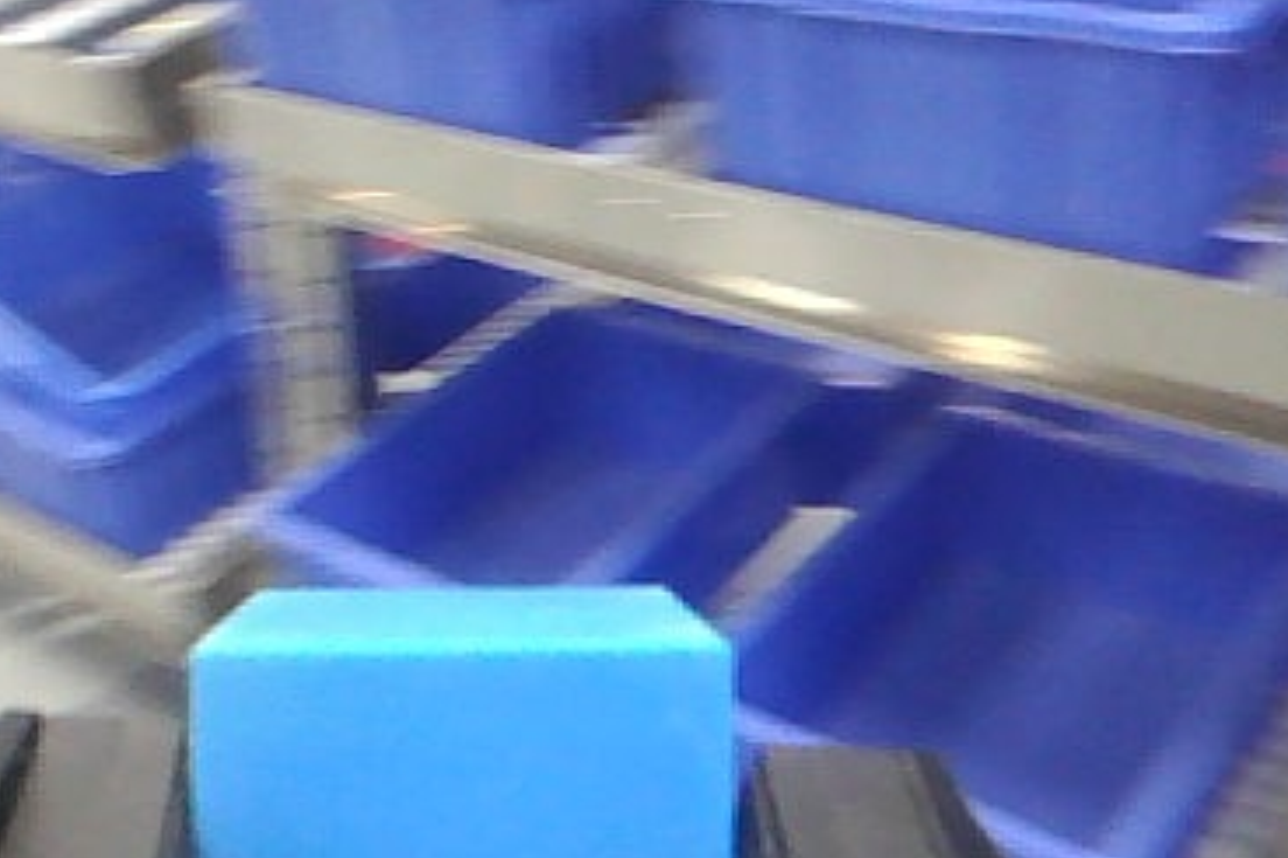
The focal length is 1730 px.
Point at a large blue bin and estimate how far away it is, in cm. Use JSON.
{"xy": [1044, 120], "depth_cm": 94.0}
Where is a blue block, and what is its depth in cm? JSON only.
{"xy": [460, 793], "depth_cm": 11.2}
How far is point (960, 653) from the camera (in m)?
1.448
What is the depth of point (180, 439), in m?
1.662
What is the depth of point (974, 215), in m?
1.002
